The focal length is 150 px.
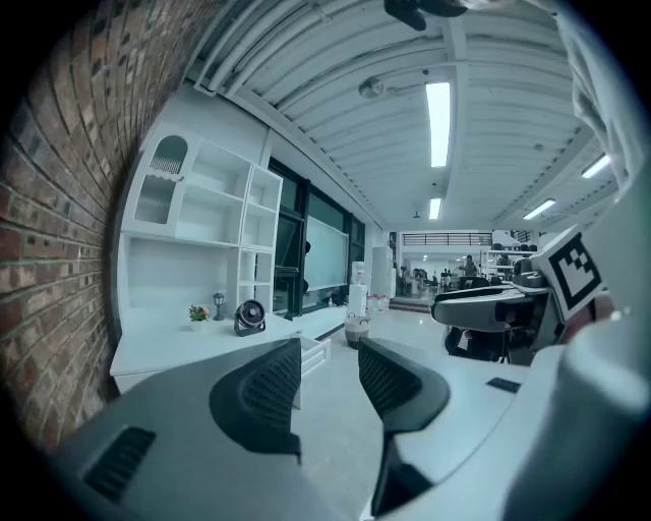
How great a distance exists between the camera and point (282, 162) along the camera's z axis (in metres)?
1.944

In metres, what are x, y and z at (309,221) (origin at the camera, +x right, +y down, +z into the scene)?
(-0.320, -0.712, 2.573)

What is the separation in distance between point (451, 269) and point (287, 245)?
19.090 feet

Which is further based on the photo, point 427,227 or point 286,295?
point 427,227

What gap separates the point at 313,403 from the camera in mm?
1003

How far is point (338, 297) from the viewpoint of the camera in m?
3.306

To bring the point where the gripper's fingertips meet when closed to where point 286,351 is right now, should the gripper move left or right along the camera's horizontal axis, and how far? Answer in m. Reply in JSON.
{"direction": "left", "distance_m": 0.033}

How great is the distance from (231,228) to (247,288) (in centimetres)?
56.6

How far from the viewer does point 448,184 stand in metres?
2.105

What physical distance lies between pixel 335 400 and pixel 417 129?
3024mm

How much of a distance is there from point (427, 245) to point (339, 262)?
3.846 meters

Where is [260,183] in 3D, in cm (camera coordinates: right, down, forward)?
(-61.0, -71.7, 123.6)

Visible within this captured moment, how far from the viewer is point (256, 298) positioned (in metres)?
1.272

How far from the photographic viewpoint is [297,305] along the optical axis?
2.299 metres

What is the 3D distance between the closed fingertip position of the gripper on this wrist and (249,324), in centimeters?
80.5

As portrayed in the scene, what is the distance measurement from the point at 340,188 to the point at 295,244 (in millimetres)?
1360

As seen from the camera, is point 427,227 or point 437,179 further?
point 427,227

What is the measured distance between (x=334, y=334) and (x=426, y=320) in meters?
2.433

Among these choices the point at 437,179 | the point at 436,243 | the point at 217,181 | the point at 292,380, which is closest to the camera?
the point at 292,380

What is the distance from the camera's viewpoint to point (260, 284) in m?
1.121

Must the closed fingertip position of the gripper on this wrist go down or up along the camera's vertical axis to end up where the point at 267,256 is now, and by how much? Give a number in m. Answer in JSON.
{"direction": "up", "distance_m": 0.101}

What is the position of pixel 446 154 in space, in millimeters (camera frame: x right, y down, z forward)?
(1339, -1240, 1277)

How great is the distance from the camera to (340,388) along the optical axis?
1.220 metres

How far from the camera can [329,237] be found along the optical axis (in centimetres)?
306.9

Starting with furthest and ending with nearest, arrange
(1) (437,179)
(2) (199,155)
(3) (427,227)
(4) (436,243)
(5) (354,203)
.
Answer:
(4) (436,243) > (3) (427,227) > (5) (354,203) > (1) (437,179) > (2) (199,155)

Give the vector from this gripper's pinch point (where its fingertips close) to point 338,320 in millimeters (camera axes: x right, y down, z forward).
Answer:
(176, 1026, 2677)

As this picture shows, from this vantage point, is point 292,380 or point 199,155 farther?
point 199,155
